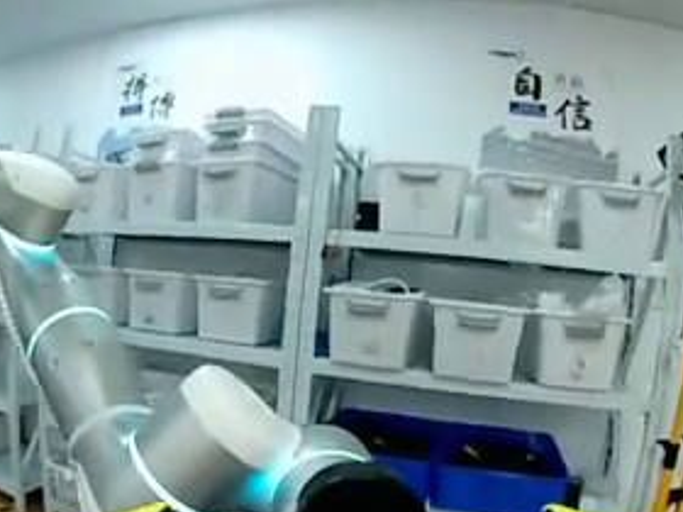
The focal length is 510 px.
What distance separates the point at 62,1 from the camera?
231.3 centimetres

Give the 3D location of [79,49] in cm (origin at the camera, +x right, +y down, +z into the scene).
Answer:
(-162.4, -134.0, 274.6)

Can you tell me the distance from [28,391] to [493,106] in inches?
100.96

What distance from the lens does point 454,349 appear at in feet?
4.77

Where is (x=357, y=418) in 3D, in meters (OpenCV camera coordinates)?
(0.062, 0.645, 1.986)

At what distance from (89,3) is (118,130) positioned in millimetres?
781

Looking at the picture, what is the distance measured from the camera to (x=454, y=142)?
2124 mm

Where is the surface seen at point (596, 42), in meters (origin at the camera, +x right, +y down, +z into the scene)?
(1.141, -1.024, 2.021)

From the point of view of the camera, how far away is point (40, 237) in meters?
0.53

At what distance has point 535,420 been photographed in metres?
1.91

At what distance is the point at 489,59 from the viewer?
6.994 feet

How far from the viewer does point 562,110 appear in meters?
2.03

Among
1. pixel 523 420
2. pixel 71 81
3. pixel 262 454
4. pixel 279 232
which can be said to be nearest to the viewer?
pixel 262 454

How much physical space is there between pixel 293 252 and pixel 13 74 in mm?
2784

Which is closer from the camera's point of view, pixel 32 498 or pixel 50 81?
pixel 32 498

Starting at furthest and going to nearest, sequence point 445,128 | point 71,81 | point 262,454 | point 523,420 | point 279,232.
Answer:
point 71,81 > point 445,128 > point 523,420 > point 279,232 > point 262,454

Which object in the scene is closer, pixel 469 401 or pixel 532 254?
pixel 532 254

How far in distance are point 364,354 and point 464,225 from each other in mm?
535

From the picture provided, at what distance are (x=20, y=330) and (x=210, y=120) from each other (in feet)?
4.90

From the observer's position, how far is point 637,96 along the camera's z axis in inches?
76.81

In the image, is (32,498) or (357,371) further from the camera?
(32,498)

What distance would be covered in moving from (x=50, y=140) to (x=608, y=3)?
3068mm

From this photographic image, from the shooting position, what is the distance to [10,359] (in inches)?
76.30
